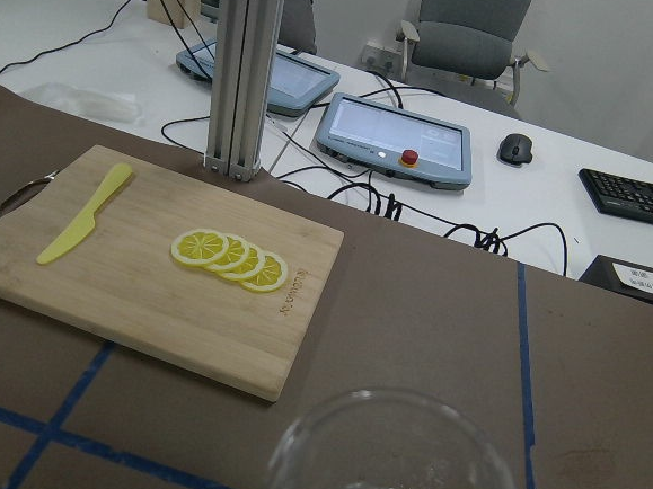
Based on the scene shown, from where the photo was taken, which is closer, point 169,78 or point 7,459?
point 7,459

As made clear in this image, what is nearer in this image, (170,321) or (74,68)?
(170,321)

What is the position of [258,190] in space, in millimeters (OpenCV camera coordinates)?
(-86, -68, 665)

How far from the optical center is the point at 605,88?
7.699ft

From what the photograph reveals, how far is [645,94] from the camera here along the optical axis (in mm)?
2319

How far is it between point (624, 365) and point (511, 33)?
74.26 inches

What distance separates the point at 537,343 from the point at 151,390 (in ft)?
1.356

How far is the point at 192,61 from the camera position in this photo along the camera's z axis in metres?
1.075

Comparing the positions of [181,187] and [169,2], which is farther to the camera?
[169,2]

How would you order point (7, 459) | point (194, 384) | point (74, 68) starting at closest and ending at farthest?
point (7, 459), point (194, 384), point (74, 68)

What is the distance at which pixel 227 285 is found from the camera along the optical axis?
528 millimetres

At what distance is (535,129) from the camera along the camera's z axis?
125.3cm

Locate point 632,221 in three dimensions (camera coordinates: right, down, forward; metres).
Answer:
(0.610, -0.046, 1.034)

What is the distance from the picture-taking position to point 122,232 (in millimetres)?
551

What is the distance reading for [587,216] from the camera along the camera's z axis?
39.70 inches

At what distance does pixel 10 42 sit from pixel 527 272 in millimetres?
1048

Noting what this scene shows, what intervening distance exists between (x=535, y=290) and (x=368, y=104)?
1.928ft

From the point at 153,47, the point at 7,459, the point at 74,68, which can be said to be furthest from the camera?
the point at 153,47

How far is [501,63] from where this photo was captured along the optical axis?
214.6 cm

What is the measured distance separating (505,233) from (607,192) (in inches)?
12.57

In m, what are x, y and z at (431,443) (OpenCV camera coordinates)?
(0.094, 0.178, 0.465)

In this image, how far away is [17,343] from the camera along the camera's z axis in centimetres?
45.4

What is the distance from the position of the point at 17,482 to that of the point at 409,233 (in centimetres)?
48.8
